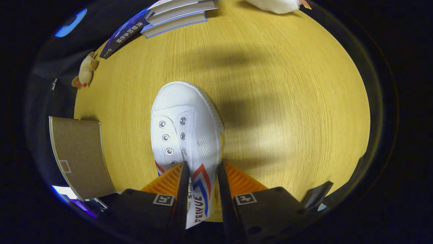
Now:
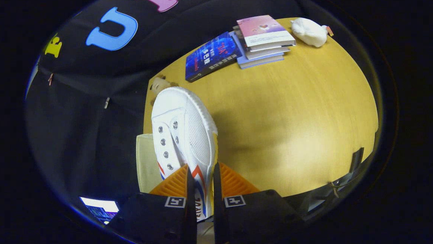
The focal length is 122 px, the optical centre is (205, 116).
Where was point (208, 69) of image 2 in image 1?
[116, 43]
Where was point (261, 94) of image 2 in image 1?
[148, 69]
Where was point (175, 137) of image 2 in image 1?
moved
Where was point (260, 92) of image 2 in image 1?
[149, 66]
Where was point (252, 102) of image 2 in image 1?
[136, 81]
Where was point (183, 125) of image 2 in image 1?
moved
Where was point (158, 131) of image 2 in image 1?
moved
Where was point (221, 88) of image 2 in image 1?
[119, 63]
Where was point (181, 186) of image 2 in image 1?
on the gripper
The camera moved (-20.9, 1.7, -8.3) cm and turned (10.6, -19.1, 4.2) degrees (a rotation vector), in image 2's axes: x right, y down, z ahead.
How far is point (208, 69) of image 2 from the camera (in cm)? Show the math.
Same point in image 1: (116, 43)
Lens distortion: too large to triangulate
Depth ≈ 44.0 cm
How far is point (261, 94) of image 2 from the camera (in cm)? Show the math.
Same point in image 1: (148, 69)
Lens distortion: too large to triangulate
Depth ≈ 33.6 cm
